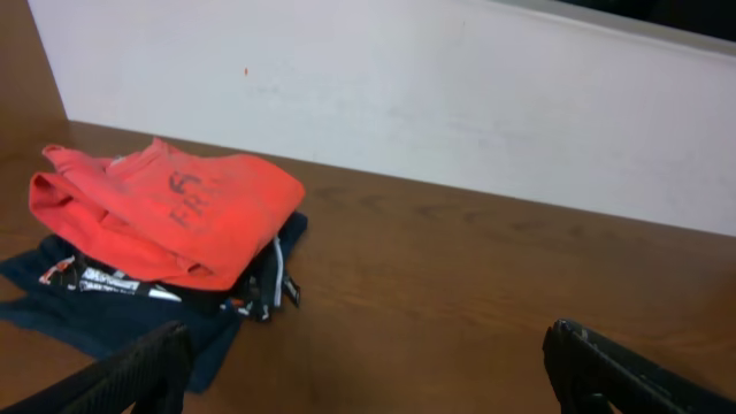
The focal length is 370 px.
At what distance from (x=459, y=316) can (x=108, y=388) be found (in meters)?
0.53

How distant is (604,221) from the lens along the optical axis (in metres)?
0.82

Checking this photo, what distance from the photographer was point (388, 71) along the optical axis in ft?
2.19

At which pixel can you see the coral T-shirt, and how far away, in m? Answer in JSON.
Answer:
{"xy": [173, 213], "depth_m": 0.373}

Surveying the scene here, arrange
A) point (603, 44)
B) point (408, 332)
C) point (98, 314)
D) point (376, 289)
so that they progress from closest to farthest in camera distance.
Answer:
point (98, 314) < point (408, 332) < point (376, 289) < point (603, 44)

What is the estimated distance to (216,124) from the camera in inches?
29.38

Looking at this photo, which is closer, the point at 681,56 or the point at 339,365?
the point at 339,365

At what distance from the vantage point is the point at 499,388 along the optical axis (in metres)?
0.47

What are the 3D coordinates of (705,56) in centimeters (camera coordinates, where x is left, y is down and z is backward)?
(-56.5, -25.5, -62.6)

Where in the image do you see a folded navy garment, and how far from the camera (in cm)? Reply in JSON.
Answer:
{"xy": [69, 316], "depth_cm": 40.2}

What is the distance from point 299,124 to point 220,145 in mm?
179

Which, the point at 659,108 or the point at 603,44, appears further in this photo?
the point at 659,108

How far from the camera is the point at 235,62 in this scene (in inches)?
26.40

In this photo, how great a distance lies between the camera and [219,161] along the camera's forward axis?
458 millimetres

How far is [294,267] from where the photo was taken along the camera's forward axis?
56.0 centimetres

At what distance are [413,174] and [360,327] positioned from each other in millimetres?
386

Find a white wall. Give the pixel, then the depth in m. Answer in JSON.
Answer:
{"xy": [461, 104], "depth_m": 0.697}

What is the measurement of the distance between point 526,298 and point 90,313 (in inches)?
23.14

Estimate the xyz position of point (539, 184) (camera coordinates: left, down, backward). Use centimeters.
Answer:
(-36.0, -5.0, -79.4)

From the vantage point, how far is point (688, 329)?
613 mm
